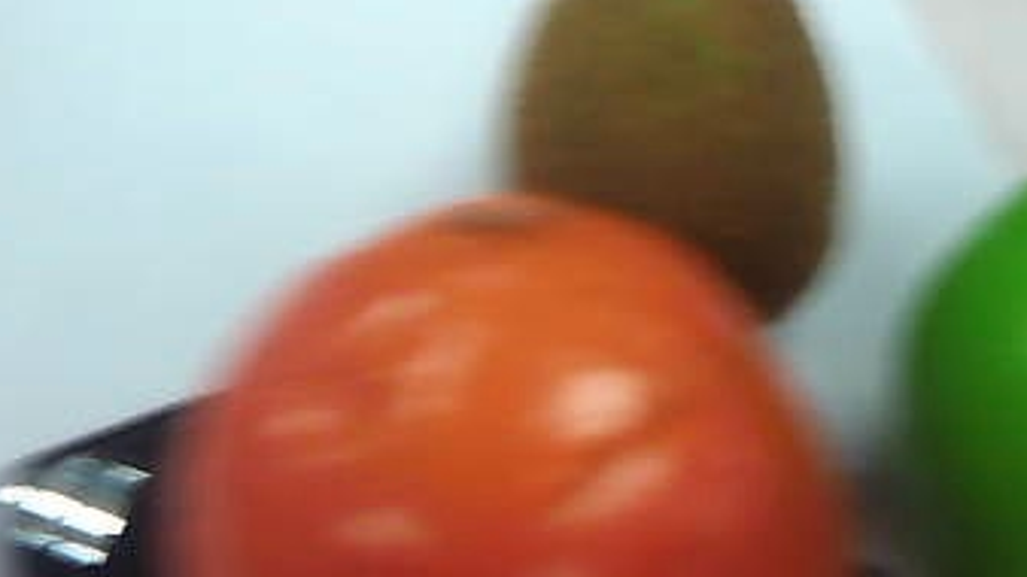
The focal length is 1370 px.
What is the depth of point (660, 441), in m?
0.138
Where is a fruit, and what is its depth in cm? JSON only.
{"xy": [496, 551], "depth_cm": 13.0}
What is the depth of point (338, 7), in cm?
29.6
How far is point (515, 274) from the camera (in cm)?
14.9
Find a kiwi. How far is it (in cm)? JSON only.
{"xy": [673, 107], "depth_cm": 20.7}
